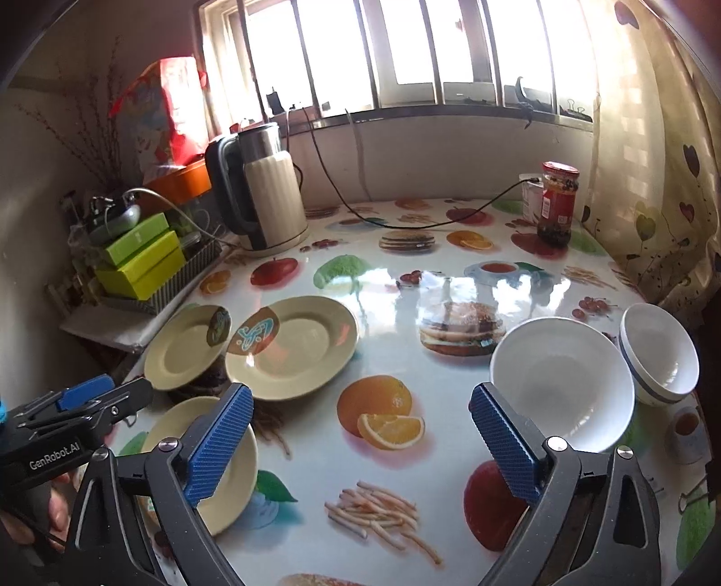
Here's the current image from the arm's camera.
### What's the depth of the large white bowl at [563, 383] in this frame, in cm? Reply in plain English.
Around 15.7 centimetres.

### Give me the depth of the red-lidded jar at [556, 203]. [cm] Reply in plain English.
I'd say 33.4 centimetres.

### Is the surface at [316, 473] nearer the camera than the plates at [293, 347], or is it the reverse? Reply in plain English.
The surface at [316, 473], by the look of it.

### Of the surface at [353, 99] and the surface at [530, 272], which has the smaller depth? Reply in plain English.
The surface at [530, 272] is nearer the lens.

### Which object lies further away from the lens, the surface at [230, 526] or the surface at [157, 399]? Reply in plain English.
My answer is the surface at [157, 399].

